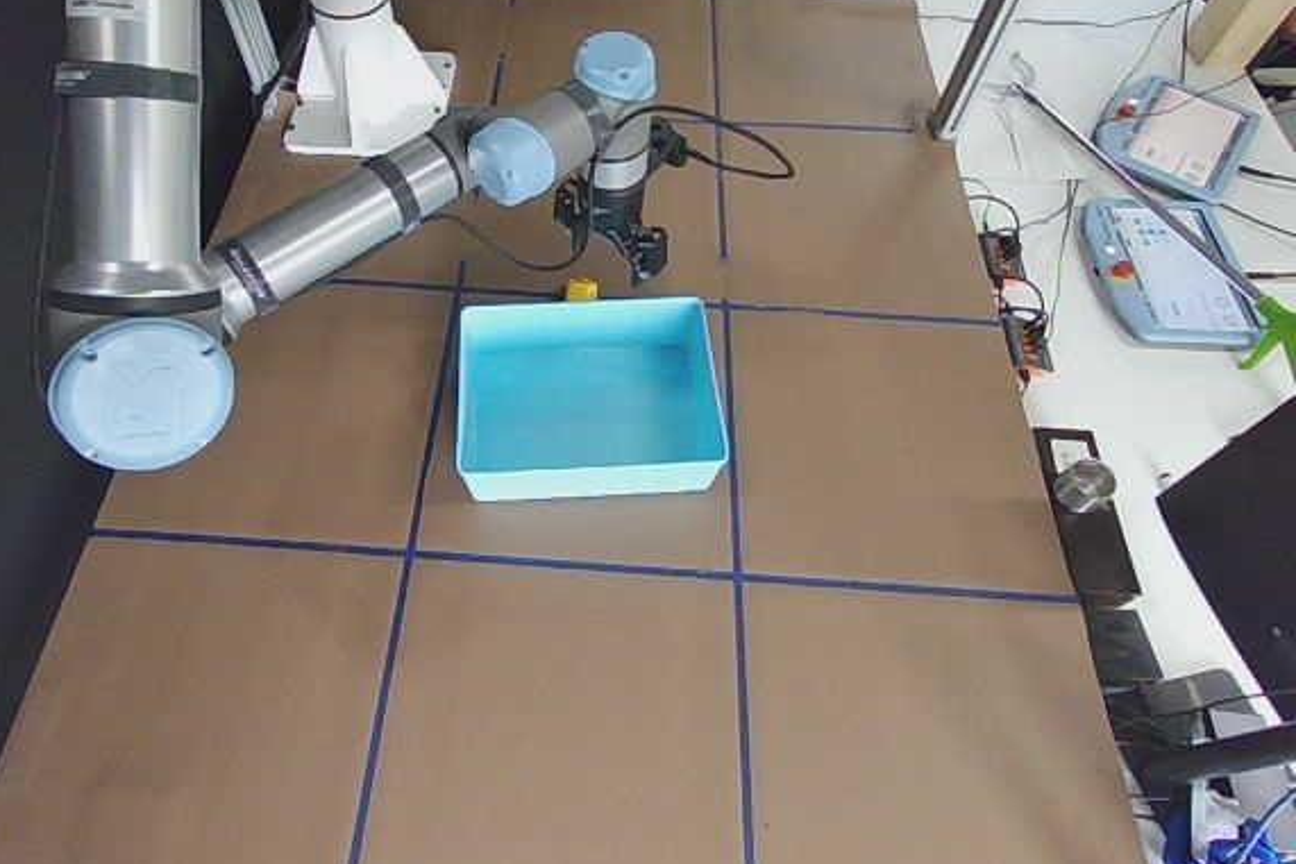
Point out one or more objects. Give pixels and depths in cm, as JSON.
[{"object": "black power strip", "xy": [1024, 332], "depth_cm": 128.8}, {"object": "silver rod white stand", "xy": [1274, 323], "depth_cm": 125.5}, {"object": "steel cup", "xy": [1083, 486], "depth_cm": 108.3}]
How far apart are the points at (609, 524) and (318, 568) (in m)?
0.356
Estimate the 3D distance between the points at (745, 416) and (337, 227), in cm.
60.9
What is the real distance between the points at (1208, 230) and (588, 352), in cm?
110.8
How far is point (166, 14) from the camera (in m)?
0.569
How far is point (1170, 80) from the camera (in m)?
1.688
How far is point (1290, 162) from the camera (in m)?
1.568
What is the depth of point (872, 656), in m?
0.955
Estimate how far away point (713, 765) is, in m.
0.892
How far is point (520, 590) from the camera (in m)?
0.998
